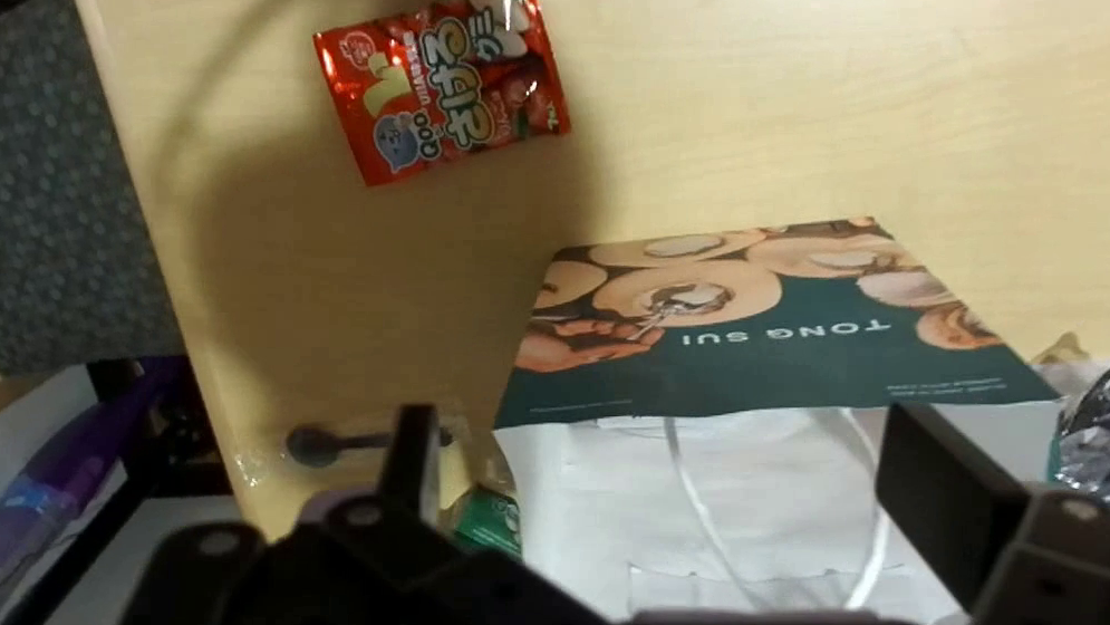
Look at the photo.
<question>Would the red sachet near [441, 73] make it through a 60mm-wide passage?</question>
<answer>No.</answer>
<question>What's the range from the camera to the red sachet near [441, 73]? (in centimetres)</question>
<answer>51.2</answer>
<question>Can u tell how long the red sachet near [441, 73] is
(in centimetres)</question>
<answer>14.5</answer>
